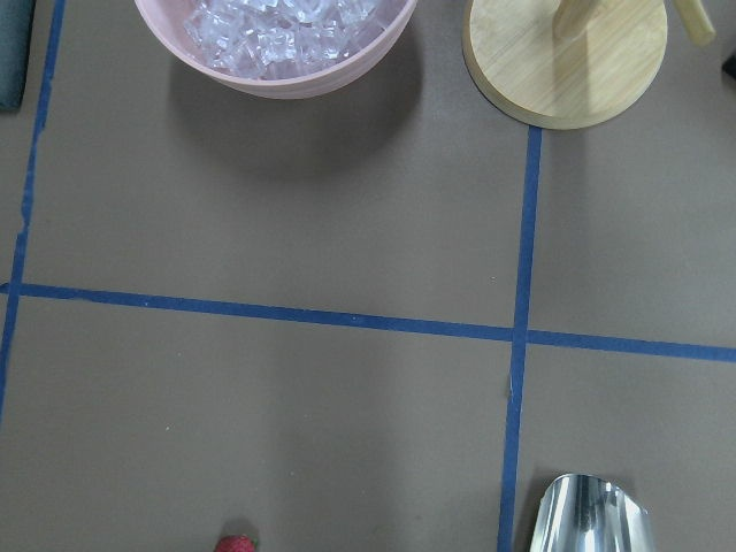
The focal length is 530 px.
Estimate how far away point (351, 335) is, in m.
0.402
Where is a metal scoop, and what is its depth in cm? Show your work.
Pixel: (587, 512)
Endpoints: (538, 512), (646, 512)
Size in the image = 646 - 538 = 108 px
Actual size ≈ 7.5 cm
Depth = focal length × actual size / size in the image = 530 × 7.5 / 108 = 36.8 cm
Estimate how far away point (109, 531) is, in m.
0.404
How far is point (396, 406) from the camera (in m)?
0.395
